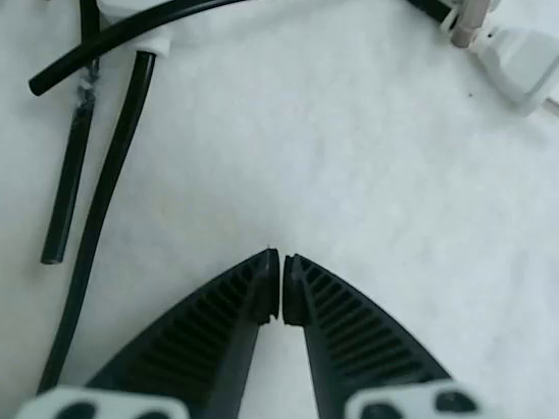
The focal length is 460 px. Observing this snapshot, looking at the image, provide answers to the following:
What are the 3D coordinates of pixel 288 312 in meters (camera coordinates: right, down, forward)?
(0.002, 0.029, 0.128)

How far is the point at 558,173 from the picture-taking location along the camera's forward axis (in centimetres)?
15.7

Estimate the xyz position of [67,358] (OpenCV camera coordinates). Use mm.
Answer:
(-68, 48, 155)

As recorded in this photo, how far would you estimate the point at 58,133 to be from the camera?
0.513ft

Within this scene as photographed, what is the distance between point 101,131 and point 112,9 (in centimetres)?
3.9

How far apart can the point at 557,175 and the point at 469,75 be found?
0.05 meters

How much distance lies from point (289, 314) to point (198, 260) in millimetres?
42

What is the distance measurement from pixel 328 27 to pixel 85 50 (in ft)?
0.26

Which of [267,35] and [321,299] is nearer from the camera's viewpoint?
[321,299]

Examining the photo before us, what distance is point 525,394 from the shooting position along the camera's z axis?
15.4 cm

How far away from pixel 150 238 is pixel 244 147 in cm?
4.3

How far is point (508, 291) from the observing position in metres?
0.16

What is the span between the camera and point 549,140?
0.16 meters

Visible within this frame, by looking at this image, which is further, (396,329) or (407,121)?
(407,121)

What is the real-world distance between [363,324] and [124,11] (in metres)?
0.11

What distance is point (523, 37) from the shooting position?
0.15m

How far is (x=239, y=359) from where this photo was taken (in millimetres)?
104

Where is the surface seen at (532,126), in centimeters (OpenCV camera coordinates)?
(9.0, -2.9, 15.8)

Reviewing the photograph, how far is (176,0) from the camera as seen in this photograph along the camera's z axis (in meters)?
0.13

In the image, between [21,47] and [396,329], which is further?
[21,47]

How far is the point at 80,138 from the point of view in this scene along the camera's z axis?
0.505 feet
